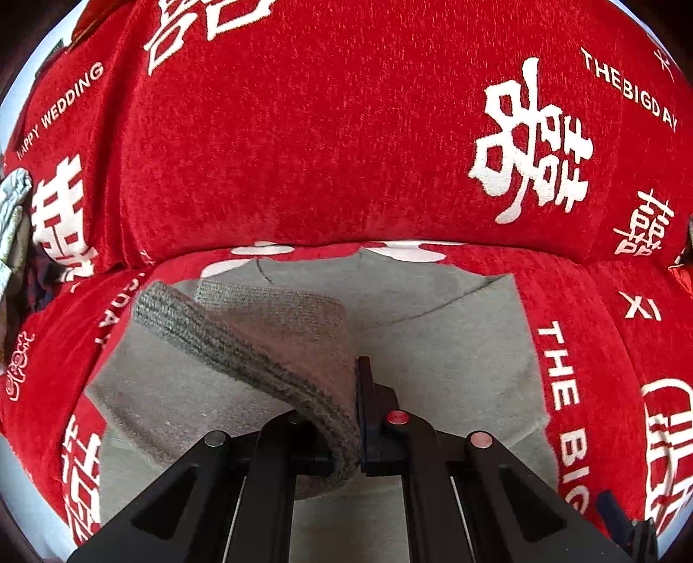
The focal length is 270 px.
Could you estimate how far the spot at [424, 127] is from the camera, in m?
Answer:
0.215 m
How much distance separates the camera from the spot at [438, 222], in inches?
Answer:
11.5 in
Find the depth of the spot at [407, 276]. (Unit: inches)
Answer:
10.9 in
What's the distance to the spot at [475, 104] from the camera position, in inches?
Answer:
7.6 in
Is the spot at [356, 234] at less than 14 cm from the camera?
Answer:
No
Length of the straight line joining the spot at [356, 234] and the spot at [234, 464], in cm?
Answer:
28.8 cm
